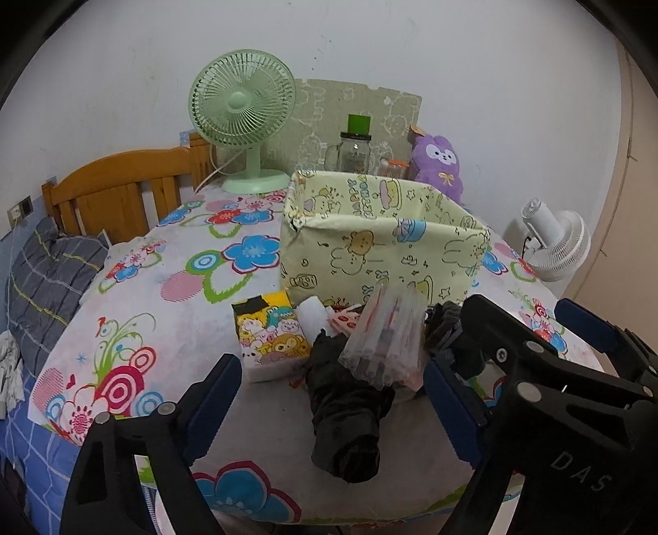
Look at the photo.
Tell me the distance from the viewpoint to the spot at pixel (518, 224).
A: 76 cm B: 570 cm C: 148 cm D: 291 cm
Answer:
A
The spot at pixel (312, 346) and the spot at pixel (446, 376): which one is nearer to the camera?
A: the spot at pixel (446, 376) B: the spot at pixel (312, 346)
Answer:
A
Tell me how far it is between the spot at pixel (446, 376) and the spot at pixel (312, 346).
A: 25 cm B: 6 cm C: 12 cm D: 3 cm
Answer:
C
